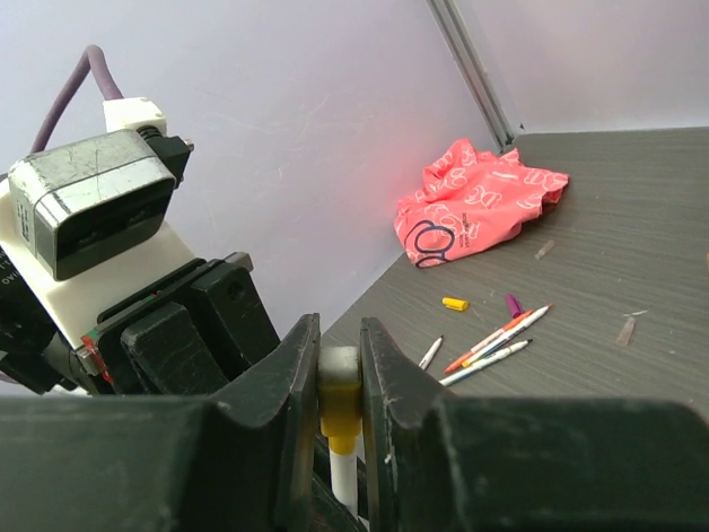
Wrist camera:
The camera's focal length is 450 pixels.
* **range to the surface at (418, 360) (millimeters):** 624
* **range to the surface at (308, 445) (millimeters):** 93
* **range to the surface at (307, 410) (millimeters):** 88
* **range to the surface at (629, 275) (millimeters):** 531
